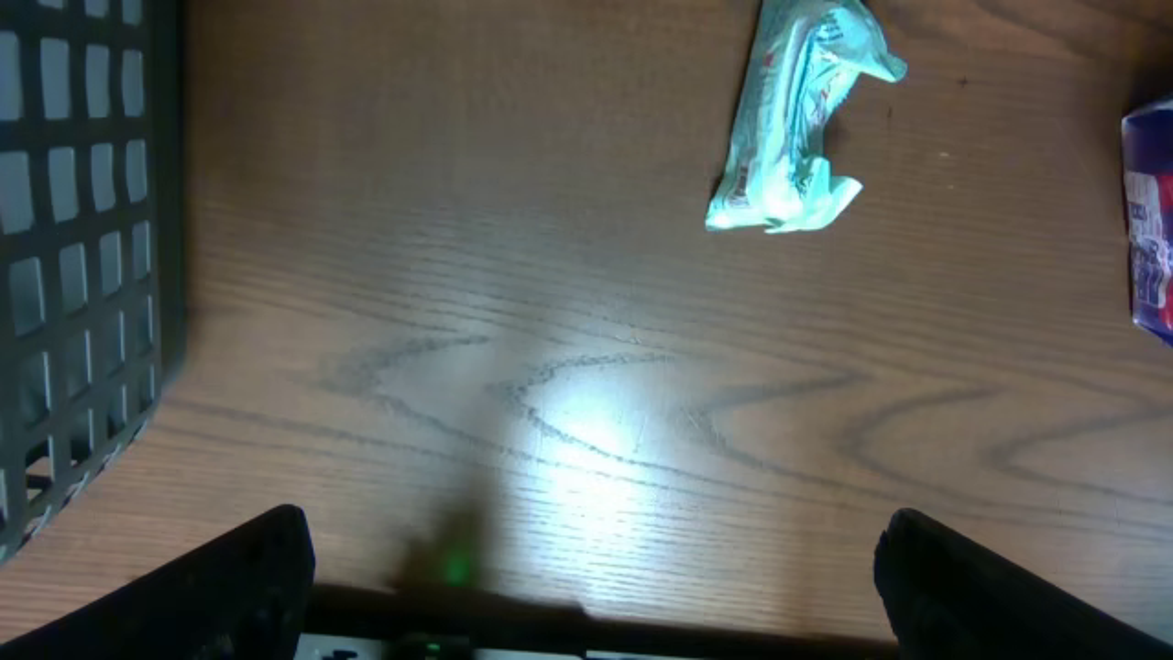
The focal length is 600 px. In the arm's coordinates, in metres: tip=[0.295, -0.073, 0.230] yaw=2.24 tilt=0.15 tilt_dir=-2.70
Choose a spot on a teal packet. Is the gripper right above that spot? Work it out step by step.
Teal packet: at (820, 44)
Spot straight below the gripper: (575, 258)
Error right in the image ≈ 0.101 m
Error up in the image ≈ 0.101 m
Image right, in the arm's axes = (cos(yaw), sin(yaw)) = (cos(2.24), sin(2.24)) = (-0.620, 0.784)
Image up, in the arm's axes = (-sin(yaw), cos(yaw)) = (-0.784, -0.620)
Move = error right × image right + error up × image up = 0.101 × (-0.620, 0.784) + 0.101 × (-0.784, -0.620) = (-0.142, 0.017) m
Goal = tip + move = (0.295, -0.073) + (-0.142, 0.017) = (0.153, -0.056) m
Length of the move = √((-0.142)² + 0.017²) = 0.143 m
Lined up (within 0.02 m)? 0.143 ≥ 0.02, so no
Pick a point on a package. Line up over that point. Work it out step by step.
Package: at (1146, 259)
Spot straight below the gripper: (575, 258)
Error right in the image ≈ 0.301 m
Error up in the image ≈ 0.004 m
Image right, in the arm's axes = (cos(yaw), sin(yaw)) = (cos(2.24), sin(2.24)) = (-0.620, 0.784)
Image up, in the arm's axes = (-sin(yaw), cos(yaw)) = (-0.784, -0.620)
Move = error right × image right + error up × image up = 0.301 × (-0.620, 0.784) + 0.004 × (-0.784, -0.620) = (-0.190, 0.234) m
Goal = tip + move = (0.295, -0.073) + (-0.190, 0.234) = (0.105, 0.161) m
Length of the move = √((-0.190)² + 0.234²) = 0.301 m
Already lined up (within 0.02 m)? 0.301 ≥ 0.02, so no
